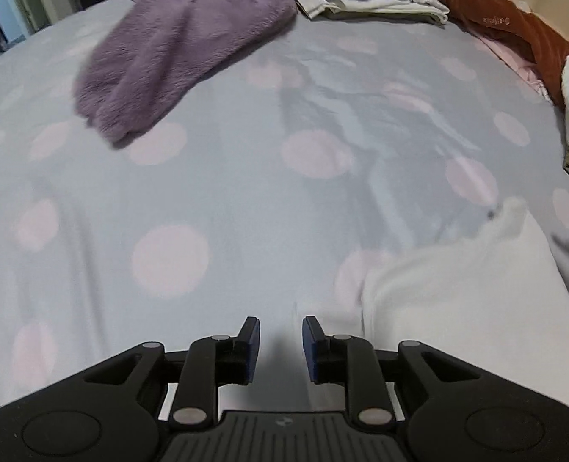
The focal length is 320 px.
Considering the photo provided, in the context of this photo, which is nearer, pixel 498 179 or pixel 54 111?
pixel 498 179

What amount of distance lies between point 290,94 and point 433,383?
36.7 centimetres

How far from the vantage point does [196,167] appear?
12.11 inches

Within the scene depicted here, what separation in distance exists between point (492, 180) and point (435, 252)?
0.464 feet

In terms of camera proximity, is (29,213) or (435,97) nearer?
(29,213)

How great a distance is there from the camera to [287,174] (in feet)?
0.99

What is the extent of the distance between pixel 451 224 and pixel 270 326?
0.20 metres

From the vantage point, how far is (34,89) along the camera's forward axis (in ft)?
1.36

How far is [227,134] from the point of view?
0.33 meters

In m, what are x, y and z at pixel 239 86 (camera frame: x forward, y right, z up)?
(0.374, -0.058, 0.187)

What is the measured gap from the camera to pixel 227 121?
34.1 centimetres

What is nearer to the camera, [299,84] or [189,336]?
[189,336]

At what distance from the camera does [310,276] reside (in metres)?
0.25

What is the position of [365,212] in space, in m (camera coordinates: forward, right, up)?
(0.284, 0.075, 0.017)

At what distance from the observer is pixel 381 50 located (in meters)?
0.44

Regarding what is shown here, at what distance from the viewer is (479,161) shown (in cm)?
32.3

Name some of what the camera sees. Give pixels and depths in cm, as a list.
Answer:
- rust garment (506, 26): 41.2 cm

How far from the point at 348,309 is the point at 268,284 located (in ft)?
0.22
